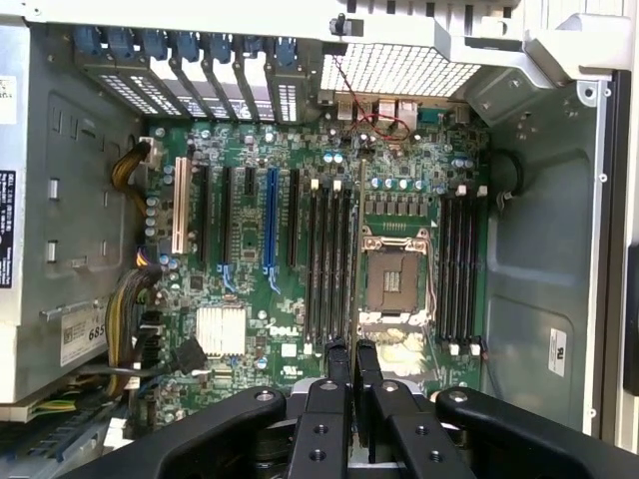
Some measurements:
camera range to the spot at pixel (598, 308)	22.8 cm
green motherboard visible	yes
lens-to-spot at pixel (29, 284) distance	22.0 cm
